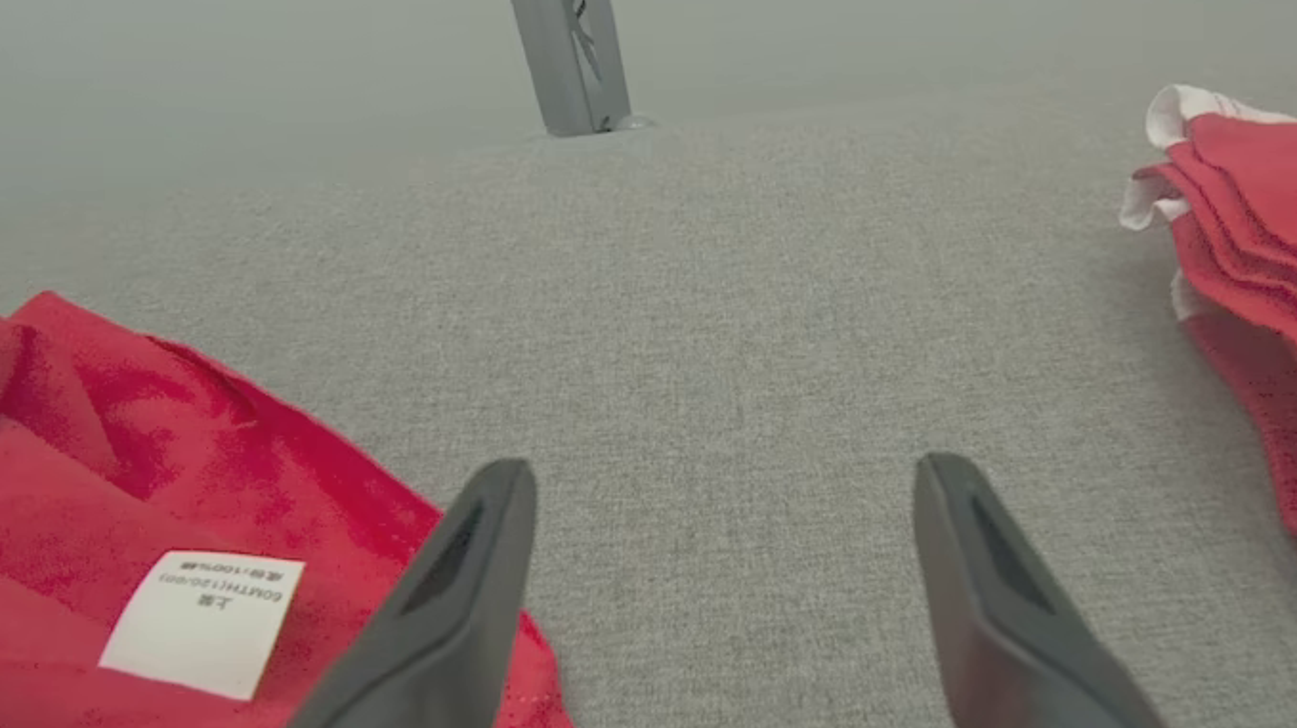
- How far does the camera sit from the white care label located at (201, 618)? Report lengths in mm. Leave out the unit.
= 165
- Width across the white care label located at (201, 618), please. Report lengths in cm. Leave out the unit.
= 2.6
